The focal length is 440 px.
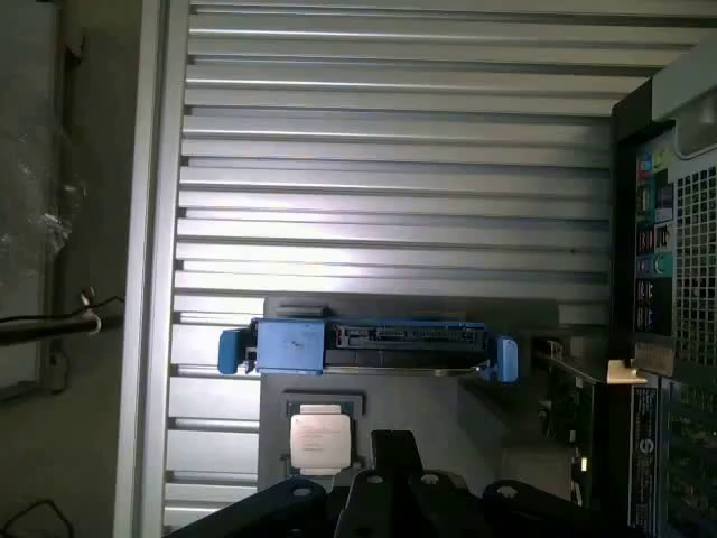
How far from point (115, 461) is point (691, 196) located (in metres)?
1.346

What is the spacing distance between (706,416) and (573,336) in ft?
0.291

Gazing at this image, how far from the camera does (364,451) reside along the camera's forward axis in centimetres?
31.2

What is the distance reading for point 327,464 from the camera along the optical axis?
0.300m

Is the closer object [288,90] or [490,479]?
[490,479]

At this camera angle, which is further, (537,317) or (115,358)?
(115,358)

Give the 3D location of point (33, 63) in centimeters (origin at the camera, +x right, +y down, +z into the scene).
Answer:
(-82.3, -53.5, 110.7)

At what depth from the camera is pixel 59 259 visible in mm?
1161

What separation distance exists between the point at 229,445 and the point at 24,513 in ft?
4.165

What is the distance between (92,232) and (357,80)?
3.556 feet

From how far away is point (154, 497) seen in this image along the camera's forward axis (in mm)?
324

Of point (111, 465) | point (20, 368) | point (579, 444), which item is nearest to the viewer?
point (579, 444)

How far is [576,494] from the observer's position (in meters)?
0.244

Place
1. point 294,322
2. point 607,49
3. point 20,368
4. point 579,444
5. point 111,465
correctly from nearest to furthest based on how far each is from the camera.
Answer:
point 294,322
point 579,444
point 607,49
point 20,368
point 111,465

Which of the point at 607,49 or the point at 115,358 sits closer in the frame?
the point at 607,49

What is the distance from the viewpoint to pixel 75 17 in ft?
3.942

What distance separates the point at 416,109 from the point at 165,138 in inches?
7.64

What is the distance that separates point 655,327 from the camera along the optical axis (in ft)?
0.926

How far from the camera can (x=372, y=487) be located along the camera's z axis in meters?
0.102

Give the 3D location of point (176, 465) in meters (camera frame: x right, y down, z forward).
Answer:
(-0.135, 0.143, 0.326)

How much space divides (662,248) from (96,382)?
4.269 feet

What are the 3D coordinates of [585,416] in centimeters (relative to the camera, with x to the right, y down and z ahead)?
(12.6, 7.9, 24.2)

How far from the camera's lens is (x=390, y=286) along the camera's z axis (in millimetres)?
327
